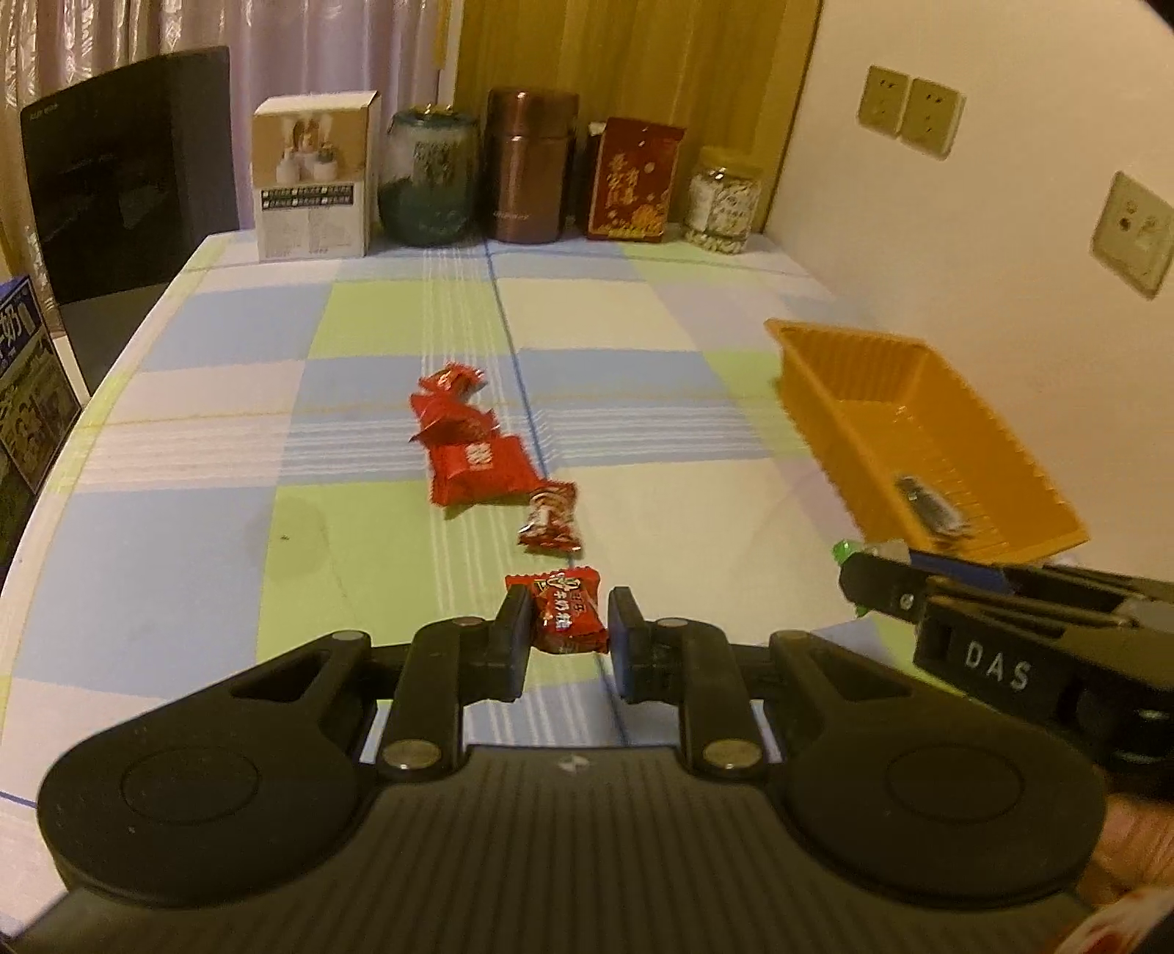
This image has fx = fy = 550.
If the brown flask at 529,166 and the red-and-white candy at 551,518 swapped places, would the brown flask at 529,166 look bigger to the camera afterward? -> yes
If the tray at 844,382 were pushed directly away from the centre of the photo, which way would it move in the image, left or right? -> right
